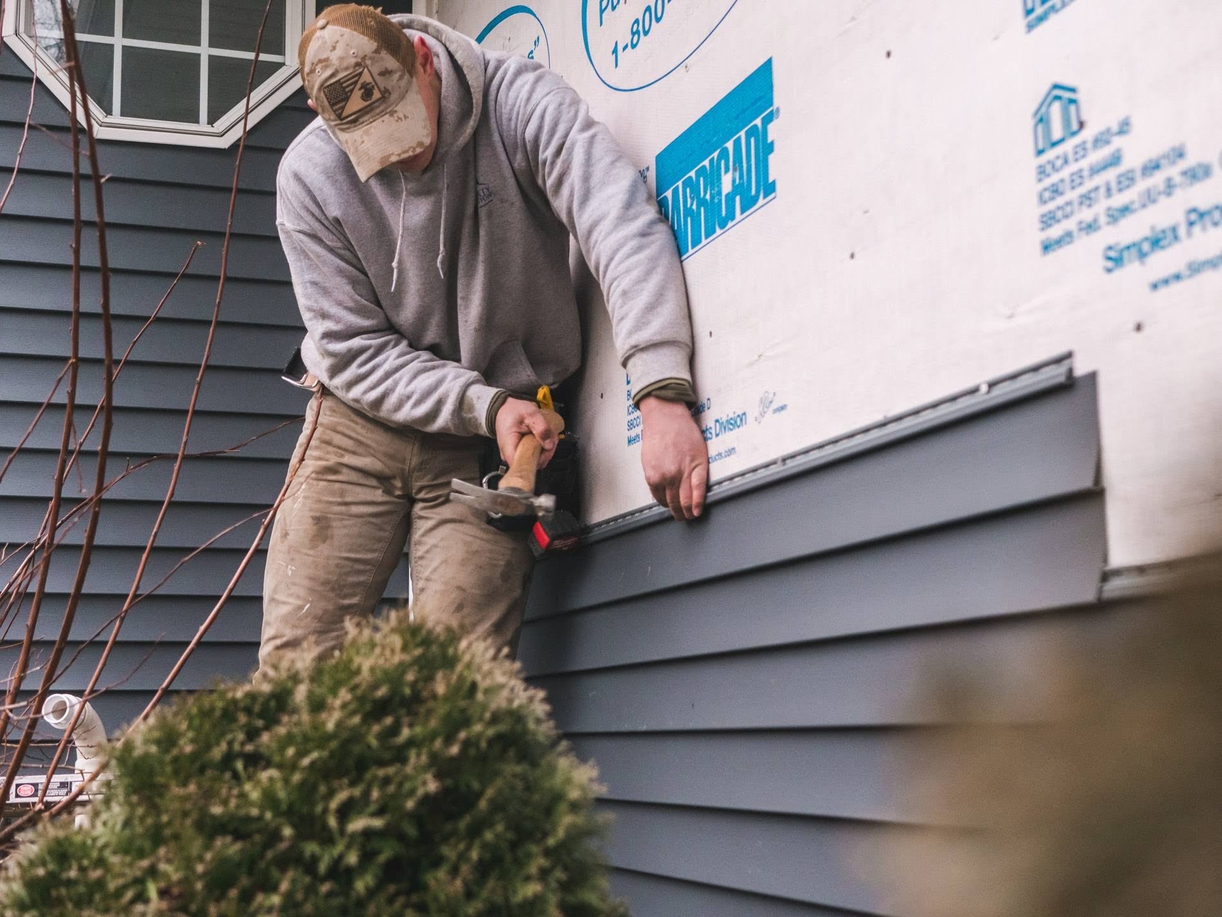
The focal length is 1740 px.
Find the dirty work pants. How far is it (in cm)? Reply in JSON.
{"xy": [374, 532], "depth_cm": 271.9}
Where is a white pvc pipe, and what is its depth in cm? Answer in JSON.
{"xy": [83, 730], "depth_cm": 293.2}
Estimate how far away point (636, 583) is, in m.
2.50
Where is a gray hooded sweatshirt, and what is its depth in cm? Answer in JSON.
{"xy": [478, 251], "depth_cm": 260.2}
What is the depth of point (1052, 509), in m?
1.79
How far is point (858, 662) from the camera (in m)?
2.02
